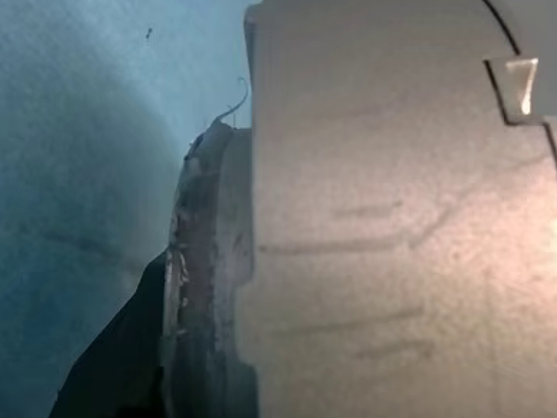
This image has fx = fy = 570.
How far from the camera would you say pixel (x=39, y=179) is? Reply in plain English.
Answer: Pixel (x=39, y=179) lies at roughly 5.6 inches from the camera.
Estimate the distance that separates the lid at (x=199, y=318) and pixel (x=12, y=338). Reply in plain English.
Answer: Going straight from the lid at (x=199, y=318) to pixel (x=12, y=338) covers 3.1 inches.
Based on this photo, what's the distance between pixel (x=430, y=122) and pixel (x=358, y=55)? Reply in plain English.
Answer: Measured point to point, pixel (x=430, y=122) and pixel (x=358, y=55) are 0.5 inches apart.
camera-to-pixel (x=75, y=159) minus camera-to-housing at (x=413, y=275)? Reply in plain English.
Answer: The depth gap between the housing at (x=413, y=275) and the farther pixel (x=75, y=159) is 3.8 inches.
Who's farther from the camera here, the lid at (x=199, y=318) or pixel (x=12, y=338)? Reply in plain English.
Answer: Looking at the lid at (x=199, y=318) and pixel (x=12, y=338), the one further back is pixel (x=12, y=338).
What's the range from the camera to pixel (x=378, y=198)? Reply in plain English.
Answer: The camera's distance to pixel (x=378, y=198) comes out to 2.4 inches.
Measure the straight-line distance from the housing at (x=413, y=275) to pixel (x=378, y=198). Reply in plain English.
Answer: The straight-line distance between the housing at (x=413, y=275) and pixel (x=378, y=198) is 0.4 inches.
